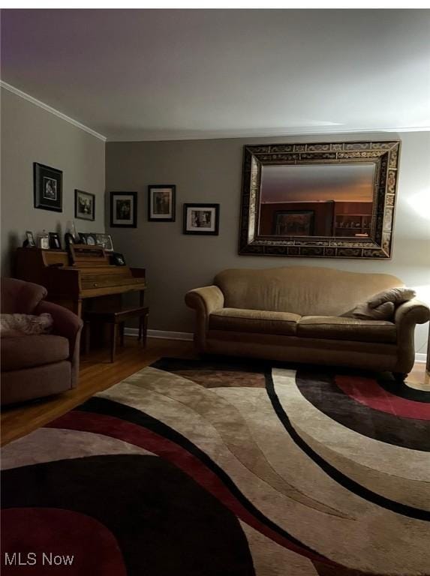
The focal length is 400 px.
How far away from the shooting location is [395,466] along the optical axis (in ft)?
6.68

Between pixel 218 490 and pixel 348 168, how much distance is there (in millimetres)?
3726

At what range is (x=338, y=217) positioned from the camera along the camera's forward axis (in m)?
4.44

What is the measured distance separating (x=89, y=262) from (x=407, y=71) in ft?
10.7

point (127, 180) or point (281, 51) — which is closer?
point (281, 51)

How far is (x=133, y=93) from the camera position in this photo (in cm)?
360

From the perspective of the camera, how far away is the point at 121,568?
1299 mm

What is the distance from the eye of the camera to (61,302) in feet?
11.7

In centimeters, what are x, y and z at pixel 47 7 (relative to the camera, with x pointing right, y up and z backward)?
(-98, 165, -236)

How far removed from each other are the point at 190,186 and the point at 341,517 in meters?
3.99

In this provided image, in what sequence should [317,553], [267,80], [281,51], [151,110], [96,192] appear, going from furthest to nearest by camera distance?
[96,192]
[151,110]
[267,80]
[281,51]
[317,553]

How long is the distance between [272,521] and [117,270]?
331 centimetres

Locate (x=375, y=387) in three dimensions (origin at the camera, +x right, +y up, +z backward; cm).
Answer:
(133, -82, -333)

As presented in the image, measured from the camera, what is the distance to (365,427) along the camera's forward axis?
2504 millimetres

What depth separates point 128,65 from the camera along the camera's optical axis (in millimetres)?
3043

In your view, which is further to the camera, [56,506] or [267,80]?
[267,80]

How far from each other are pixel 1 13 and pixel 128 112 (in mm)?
1719

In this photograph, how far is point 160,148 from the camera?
4938 millimetres

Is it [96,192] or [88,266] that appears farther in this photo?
[96,192]

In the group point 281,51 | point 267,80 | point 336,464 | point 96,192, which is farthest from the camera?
point 96,192

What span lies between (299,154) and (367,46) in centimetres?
186

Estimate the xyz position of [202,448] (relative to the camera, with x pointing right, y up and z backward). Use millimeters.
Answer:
(-67, -846, -2119)

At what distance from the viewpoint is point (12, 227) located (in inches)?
143
